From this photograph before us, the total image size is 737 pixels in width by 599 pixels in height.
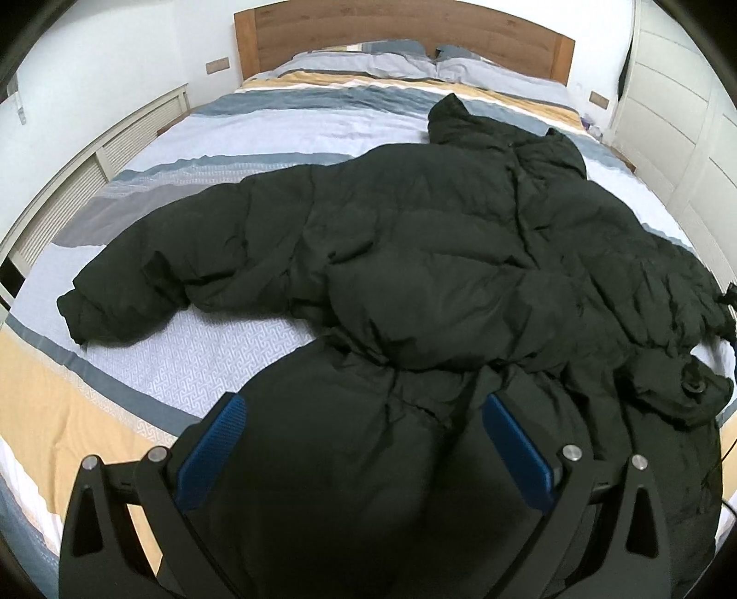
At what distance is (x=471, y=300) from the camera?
15.8 cm

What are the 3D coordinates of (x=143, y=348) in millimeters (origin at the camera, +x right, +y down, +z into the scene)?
(-210, 38, 204)

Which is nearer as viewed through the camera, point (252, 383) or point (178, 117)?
point (252, 383)

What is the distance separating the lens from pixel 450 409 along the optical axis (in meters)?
0.14

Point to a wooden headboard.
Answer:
(400,27)

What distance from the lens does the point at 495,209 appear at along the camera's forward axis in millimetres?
255

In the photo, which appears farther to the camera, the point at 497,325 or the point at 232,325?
the point at 232,325

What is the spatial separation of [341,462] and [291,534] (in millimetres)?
43

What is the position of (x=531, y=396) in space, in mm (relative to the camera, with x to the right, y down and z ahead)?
(91, 49, 132)

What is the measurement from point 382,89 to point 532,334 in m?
0.91

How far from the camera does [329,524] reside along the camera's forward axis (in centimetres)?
9.6

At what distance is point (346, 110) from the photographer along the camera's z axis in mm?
572

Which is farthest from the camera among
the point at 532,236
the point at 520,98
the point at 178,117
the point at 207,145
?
the point at 178,117

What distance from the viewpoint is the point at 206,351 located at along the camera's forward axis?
207 millimetres

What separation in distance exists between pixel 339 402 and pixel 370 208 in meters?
0.17

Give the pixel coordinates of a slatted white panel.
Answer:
(69, 184)

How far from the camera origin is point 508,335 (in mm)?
151

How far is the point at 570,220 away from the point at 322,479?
0.34 meters

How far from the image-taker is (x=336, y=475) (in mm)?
110

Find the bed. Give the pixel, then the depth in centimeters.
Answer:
(152, 360), 19.8 centimeters

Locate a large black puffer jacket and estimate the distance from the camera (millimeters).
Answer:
(438, 257), 179 millimeters
